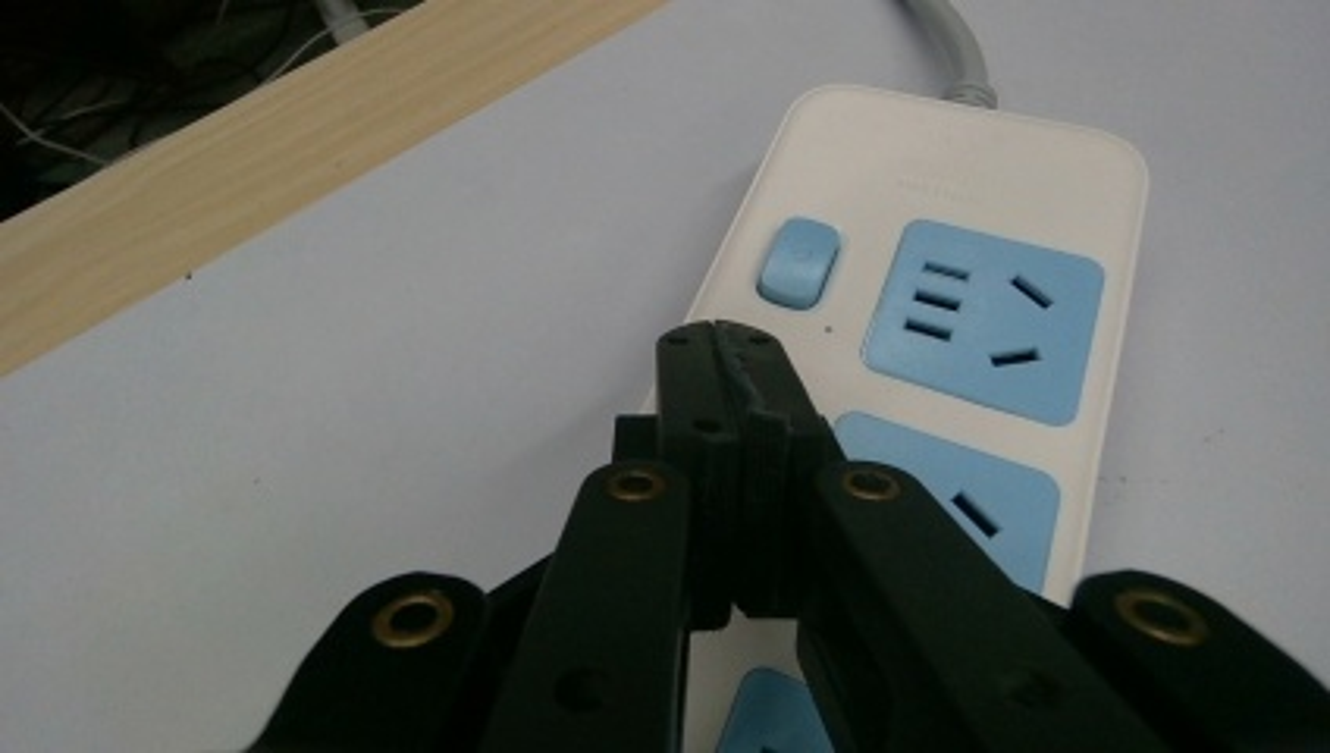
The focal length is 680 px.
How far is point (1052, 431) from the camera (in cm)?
10.7
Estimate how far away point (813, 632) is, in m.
0.077
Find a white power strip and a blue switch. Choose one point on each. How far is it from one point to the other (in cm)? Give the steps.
White power strip: pixel (955, 315), depth: about 11.9 cm
Blue switch: pixel (801, 258), depth: about 12.6 cm
Offset in the image plane: about 2.8 cm
Depth offset = 12.6 - 11.9 = 0.7 cm
Total distance = sqrt(offset in the image plane^2 + depth offset^2) = sqrt(2.8^2 + 0.7^2) = 2.9 cm
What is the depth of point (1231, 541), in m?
0.123
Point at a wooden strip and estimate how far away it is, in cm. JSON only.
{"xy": [296, 142], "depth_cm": 24.1}
